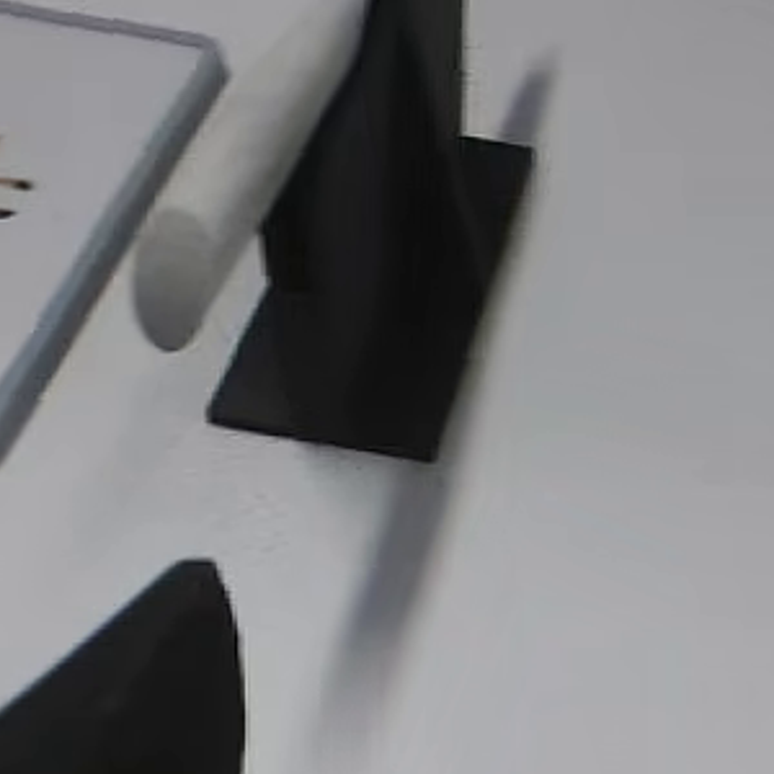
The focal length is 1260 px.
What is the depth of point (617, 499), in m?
0.414
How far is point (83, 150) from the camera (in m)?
0.489
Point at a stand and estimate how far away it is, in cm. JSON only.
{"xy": [375, 238], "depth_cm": 40.0}
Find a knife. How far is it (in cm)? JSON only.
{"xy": [246, 143], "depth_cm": 29.6}
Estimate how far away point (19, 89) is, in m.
0.508
